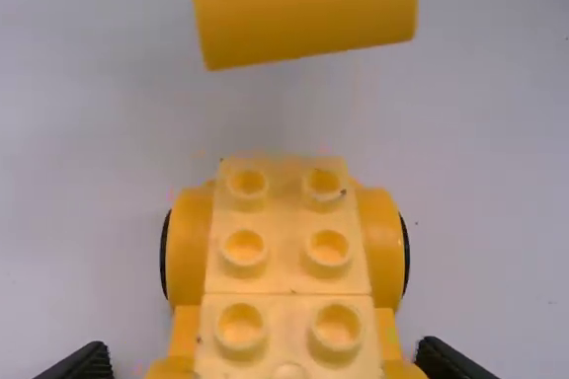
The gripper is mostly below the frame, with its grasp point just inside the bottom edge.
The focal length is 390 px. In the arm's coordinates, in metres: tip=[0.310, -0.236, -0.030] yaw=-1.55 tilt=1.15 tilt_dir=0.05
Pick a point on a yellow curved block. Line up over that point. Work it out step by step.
Yellow curved block: pixel (381, 227)
Spot straight below the gripper: (263, 360)
Error right in the picture ≈ 0.028 m
Error up in the picture ≈ 0.019 m
Picture right, in the arm's axes = (cos(yaw), sin(yaw)) = (cos(-1.55), sin(-1.55)) = (0.021, -1.000)
Picture up, in the arm's axes = (-sin(yaw), cos(yaw)) = (1.000, 0.021)
Move = error right × picture right + error up × picture up = 0.028 × (0.021, -1.000) + 0.019 × (1.000, 0.021) = (0.020, -0.028) m
Target = tip + move = (0.310, -0.236) + (0.020, -0.028) = (0.330, -0.264) m
Length of the move = √(0.020² + (-0.028)²) = 0.034 m
Already lined up (within 0.02 m)? 0.034 ≥ 0.02, so no
